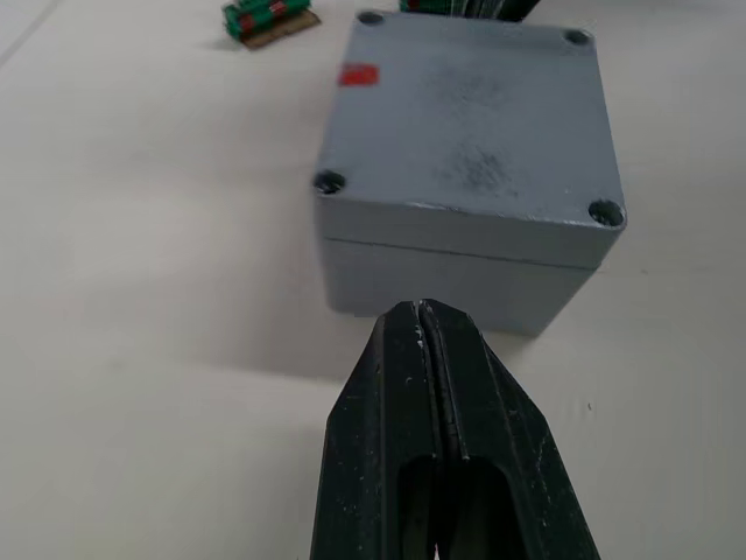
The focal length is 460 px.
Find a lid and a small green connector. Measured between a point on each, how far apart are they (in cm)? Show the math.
Lid: pixel (465, 118), depth ~ 11.3 cm
Small green connector: pixel (268, 18), depth ~ 21.2 cm
Difference across the image ~ 11.0 cm
Depth difference = 21.2 - 11.3 = 9.9 cm
Straight-line distance = sqrt(difference across the image**2 + depth difference**2) = sqrt(11.0**2 + 9.9**2) = 14.8 cm
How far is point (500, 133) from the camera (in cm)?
11.1
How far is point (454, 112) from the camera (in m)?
0.114
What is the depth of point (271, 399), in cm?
12.8
